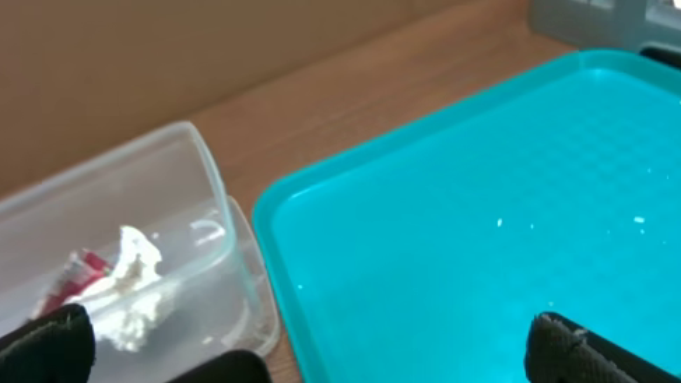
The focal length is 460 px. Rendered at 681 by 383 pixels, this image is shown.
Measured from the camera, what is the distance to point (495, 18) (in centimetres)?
61.8

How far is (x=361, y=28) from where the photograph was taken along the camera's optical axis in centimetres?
65.2

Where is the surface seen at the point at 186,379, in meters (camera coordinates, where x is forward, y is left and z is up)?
(0.278, 0.094, -0.115)

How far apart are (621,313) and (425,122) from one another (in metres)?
0.240

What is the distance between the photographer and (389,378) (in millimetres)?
298

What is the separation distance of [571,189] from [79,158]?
609 millimetres

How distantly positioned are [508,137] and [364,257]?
185 millimetres

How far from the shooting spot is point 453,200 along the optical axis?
15.49 inches

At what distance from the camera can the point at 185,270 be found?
26.1cm

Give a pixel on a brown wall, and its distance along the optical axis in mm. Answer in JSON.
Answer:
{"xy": [143, 13], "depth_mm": 538}

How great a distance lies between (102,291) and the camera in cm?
32.8

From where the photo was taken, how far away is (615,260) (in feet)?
1.047

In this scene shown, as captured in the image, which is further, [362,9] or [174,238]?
[362,9]

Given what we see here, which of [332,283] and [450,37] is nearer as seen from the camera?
[332,283]

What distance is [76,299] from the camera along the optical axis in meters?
0.330

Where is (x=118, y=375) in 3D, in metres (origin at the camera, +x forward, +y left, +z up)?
(0.340, 0.169, -0.140)

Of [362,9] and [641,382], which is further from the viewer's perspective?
[362,9]

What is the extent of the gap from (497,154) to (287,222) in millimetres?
201
